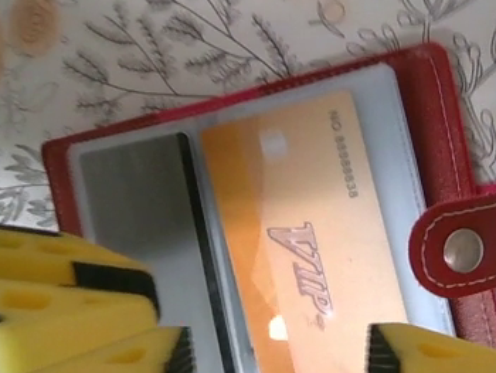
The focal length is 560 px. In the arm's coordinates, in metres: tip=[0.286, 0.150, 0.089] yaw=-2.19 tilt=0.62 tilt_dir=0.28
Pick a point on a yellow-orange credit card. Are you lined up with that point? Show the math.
Yellow-orange credit card: pixel (306, 240)
Spot straight below the gripper: (398, 252)
Error right in the image ≈ -0.028 m
Error up in the image ≈ 0.000 m
Image right, in the arm's axes = (cos(yaw), sin(yaw)) = (cos(-2.19), sin(-2.19)) = (-0.580, -0.814)
Image up, in the arm's axes = (-sin(yaw), cos(yaw)) = (0.814, -0.580)
Move = error right × image right + error up × image up = -0.028 × (-0.580, -0.814) + 0.000 × (0.814, -0.580) = (0.016, 0.023) m
Target = tip + move = (0.286, 0.150) + (0.016, 0.023) = (0.302, 0.173) m
Distance to move = √(0.016² + 0.023²) = 0.028 m
Lined up (within 0.02 m)? 0.028 ≥ 0.02, so no
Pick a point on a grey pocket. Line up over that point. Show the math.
Grey pocket: pixel (136, 210)
Spot straight below the gripper: (398, 252)
Error right in the image ≈ -0.095 m
Error up in the image ≈ 0.004 m
Image right, in the arm's axes = (cos(yaw), sin(yaw)) = (cos(-2.19), sin(-2.19)) = (-0.580, -0.814)
Image up, in the arm's axes = (-sin(yaw), cos(yaw)) = (0.814, -0.580)
Move = error right × image right + error up × image up = -0.095 × (-0.580, -0.814) + 0.004 × (0.814, -0.580) = (0.058, 0.075) m
Target = tip + move = (0.286, 0.150) + (0.058, 0.075) = (0.344, 0.225) m
Distance to move = √(0.058² + 0.075²) = 0.095 m
Already lined up (within 0.02 m)? 0.095 ≥ 0.02, so no
